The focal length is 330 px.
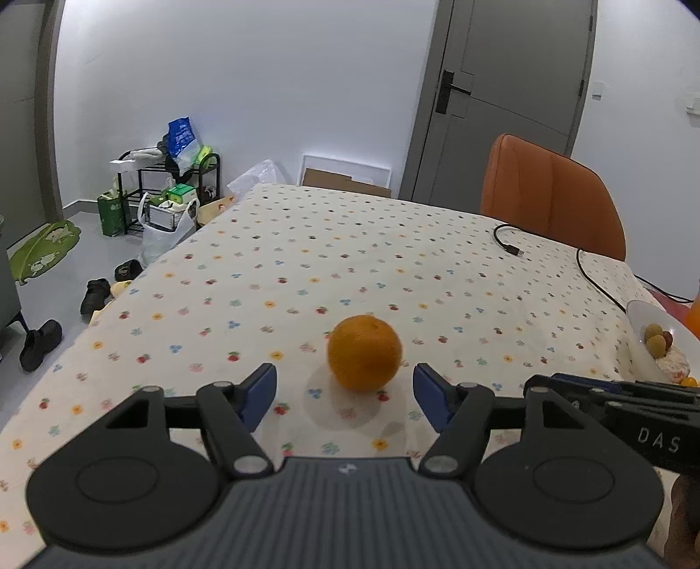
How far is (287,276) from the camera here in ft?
0.859

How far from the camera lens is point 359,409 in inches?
6.57

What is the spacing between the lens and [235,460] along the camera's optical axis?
60 mm

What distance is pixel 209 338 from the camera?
0.189m

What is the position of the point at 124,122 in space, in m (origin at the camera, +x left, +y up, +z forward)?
(1.405, 1.066, 1.482)

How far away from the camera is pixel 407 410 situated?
0.559 ft

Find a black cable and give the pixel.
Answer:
(512,249)

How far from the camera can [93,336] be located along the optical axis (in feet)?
0.541

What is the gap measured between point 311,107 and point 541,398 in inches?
65.82

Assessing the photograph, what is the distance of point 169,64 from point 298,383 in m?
2.006

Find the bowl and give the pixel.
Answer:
[643,315]

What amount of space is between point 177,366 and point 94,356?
0.194 feet

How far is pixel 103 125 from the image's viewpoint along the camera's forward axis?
1.486 metres

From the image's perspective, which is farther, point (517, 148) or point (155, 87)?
point (155, 87)

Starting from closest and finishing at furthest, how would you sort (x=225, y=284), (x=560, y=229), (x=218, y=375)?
(x=218, y=375)
(x=225, y=284)
(x=560, y=229)

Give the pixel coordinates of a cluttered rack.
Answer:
[166,193]

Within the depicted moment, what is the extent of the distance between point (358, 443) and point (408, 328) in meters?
0.103

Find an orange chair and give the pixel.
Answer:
(551,193)

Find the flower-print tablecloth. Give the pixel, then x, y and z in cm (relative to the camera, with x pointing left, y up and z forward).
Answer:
(306, 263), at (3.6, 2.5, 28.3)

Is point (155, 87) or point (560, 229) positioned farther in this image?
point (155, 87)

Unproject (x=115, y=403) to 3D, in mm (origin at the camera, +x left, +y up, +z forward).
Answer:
(124, -59, 133)

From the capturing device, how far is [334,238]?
334 mm
